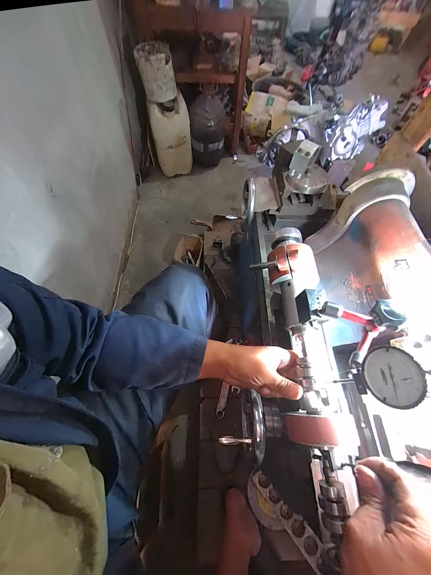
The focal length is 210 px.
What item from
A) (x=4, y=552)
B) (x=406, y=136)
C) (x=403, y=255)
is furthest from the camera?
(x=406, y=136)

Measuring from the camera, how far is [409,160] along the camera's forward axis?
658 millimetres

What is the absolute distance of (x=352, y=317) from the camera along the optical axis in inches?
10.59

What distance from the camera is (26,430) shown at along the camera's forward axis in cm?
19.7

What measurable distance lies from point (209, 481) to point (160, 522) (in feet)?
0.551

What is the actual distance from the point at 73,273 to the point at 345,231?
38.28 inches

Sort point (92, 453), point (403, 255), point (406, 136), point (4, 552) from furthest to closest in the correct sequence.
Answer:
1. point (406, 136)
2. point (403, 255)
3. point (92, 453)
4. point (4, 552)

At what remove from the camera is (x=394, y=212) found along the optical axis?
1.247 ft

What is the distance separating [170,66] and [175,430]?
5.869ft

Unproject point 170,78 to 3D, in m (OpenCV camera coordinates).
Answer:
(-0.259, -1.218, 1.236)

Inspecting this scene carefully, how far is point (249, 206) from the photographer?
2.110 ft

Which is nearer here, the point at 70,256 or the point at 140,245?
the point at 70,256

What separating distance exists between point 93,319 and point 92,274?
674 mm

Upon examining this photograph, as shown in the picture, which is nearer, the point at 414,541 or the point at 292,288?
the point at 414,541

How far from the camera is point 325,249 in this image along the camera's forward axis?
542mm

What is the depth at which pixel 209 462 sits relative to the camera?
28.11 inches

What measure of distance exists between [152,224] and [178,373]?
51.41 inches

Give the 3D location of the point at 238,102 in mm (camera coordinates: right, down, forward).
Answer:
(172, -1372, 1581)

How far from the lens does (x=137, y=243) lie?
136.1 centimetres

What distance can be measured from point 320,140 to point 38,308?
5.697 feet

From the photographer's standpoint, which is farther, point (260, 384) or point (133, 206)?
point (133, 206)

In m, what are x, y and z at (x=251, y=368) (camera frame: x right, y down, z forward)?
(0.051, 0.116, 0.304)

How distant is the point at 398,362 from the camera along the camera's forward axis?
0.204 metres
